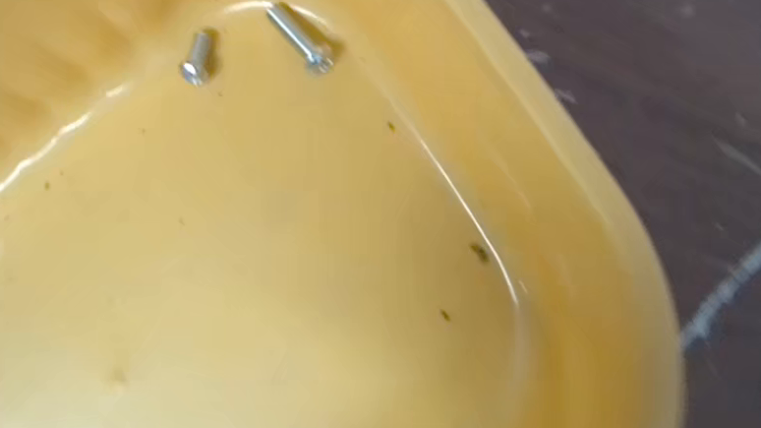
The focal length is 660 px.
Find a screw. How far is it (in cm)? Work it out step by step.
Pixel: (282, 13)
Edge pixels: (274, 2), (326, 72)
Size in pixels = √((326 - 274)² + (72 - 2)²) = 87 px
True size ≈ 2.4 cm
Depth = focal length · true size / size in pixels = 660 · 2.4 / 87 = 18.2 cm
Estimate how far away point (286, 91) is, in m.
0.191
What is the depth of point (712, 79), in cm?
17.7
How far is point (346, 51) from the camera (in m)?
0.190
